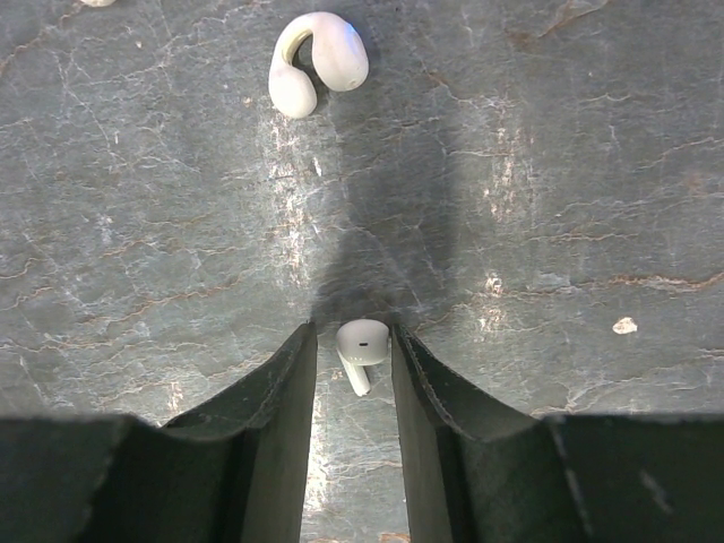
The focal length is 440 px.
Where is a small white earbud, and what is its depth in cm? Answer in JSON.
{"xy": [360, 338], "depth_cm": 14.8}
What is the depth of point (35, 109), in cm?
13.5
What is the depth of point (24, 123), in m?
0.14
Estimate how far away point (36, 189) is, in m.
0.15
